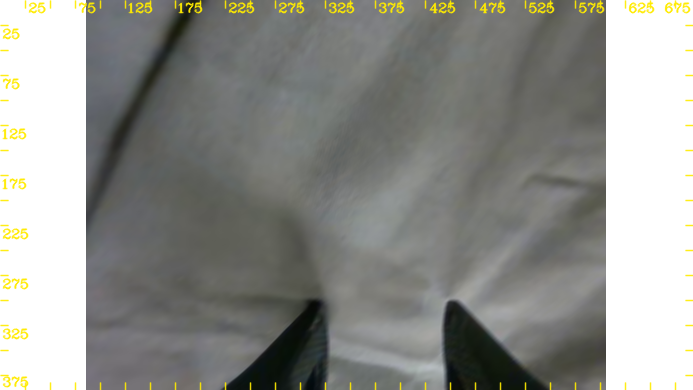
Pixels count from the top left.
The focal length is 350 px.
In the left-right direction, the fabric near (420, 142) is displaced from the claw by 1.0 cm to the right.
